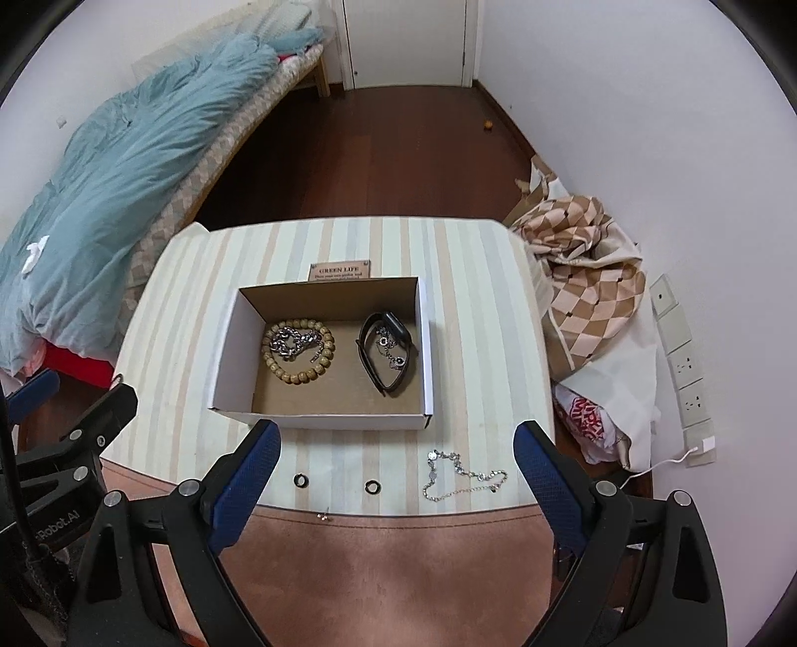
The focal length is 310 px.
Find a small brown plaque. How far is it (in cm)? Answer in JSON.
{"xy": [340, 270], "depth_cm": 36.0}
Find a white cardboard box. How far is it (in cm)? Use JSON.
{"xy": [319, 421], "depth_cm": 23.4}
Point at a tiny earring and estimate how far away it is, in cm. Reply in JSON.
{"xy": [324, 516], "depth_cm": 24.3}
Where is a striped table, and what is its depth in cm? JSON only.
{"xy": [478, 309], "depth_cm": 32.9}
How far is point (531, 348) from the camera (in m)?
0.307
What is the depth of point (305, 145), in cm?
130.7
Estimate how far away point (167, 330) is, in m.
0.336
